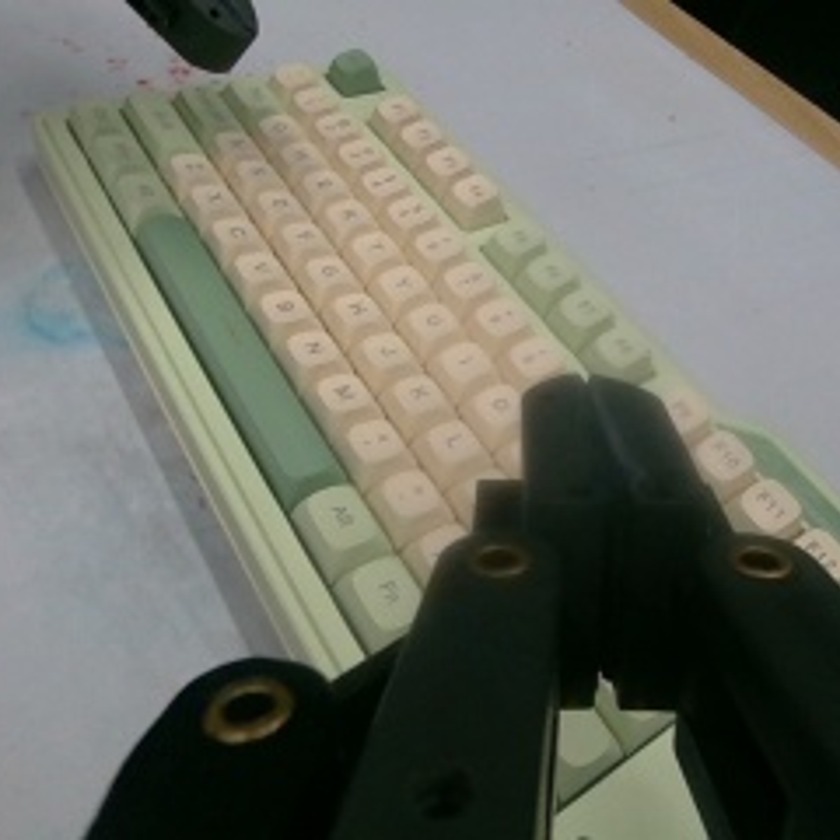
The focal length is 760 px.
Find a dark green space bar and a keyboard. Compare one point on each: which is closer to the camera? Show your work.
Dark green space bar: at (299, 467), depth ≈ 19.6 cm
Keyboard: at (348, 295), depth ≈ 23.7 cm
Comparison: 19.6 < 23.7
Closer: dark green space bar
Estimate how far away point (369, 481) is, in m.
0.198
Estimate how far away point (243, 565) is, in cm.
19.8
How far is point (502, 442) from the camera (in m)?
0.214
